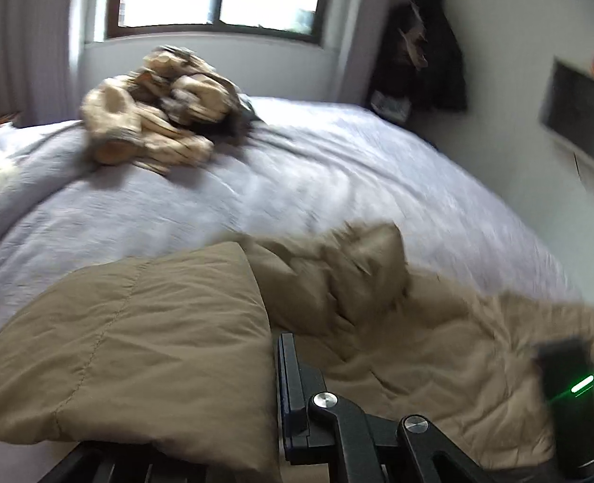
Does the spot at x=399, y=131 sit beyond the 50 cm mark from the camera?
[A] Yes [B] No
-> [A] Yes
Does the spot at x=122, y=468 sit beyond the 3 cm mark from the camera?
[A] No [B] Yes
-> [B] Yes
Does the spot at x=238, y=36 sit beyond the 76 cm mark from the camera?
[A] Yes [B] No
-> [A] Yes
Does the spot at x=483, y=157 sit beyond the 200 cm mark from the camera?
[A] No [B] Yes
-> [A] No
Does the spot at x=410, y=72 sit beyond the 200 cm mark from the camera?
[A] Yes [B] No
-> [B] No
